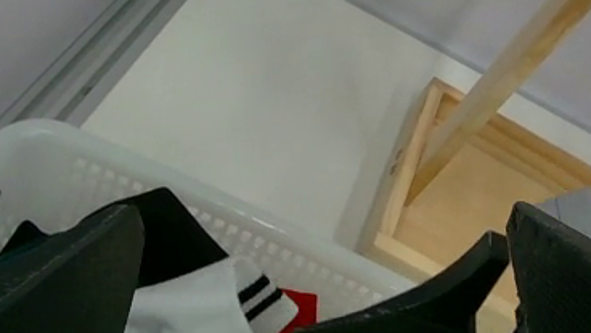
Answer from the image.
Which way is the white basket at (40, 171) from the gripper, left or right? left
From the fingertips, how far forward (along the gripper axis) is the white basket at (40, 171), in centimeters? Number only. 17.8
